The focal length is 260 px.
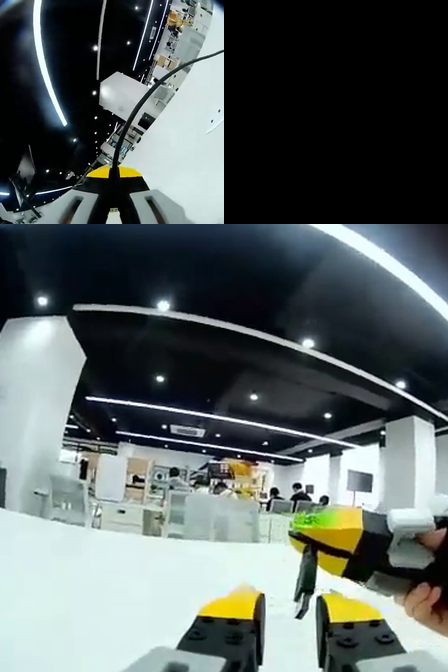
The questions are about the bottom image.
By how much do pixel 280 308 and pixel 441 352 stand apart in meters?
2.112

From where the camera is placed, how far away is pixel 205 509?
143.8cm

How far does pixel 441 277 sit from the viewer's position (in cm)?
124.7

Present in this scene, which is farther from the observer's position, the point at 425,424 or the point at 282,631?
the point at 425,424

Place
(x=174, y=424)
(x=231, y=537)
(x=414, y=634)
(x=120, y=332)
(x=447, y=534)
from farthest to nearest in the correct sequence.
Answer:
(x=174, y=424), (x=120, y=332), (x=231, y=537), (x=414, y=634), (x=447, y=534)

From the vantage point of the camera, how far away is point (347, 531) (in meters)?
0.145

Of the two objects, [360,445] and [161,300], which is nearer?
[161,300]

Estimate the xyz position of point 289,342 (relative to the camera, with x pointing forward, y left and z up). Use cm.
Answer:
(270.8, -69.5, 122.9)

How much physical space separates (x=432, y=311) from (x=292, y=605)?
9.744ft

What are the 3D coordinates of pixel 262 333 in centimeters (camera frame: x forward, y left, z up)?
(266.2, -37.6, 130.3)

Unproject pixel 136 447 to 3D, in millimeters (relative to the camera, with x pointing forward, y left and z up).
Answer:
(5991, 2177, 62)

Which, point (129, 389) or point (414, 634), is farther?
point (129, 389)

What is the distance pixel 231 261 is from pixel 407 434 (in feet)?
12.309

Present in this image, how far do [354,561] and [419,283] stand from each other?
81.70 inches

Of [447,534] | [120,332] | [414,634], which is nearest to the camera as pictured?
[447,534]

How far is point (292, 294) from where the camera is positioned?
2273 mm

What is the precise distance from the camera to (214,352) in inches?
137.64

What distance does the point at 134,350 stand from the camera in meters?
3.608

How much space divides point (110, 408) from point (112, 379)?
1.276 metres

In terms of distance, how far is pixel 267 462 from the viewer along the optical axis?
19.788 ft

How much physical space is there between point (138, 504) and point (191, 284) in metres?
2.287

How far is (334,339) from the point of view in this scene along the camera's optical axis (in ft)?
9.146

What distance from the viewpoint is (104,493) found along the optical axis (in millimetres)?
2106
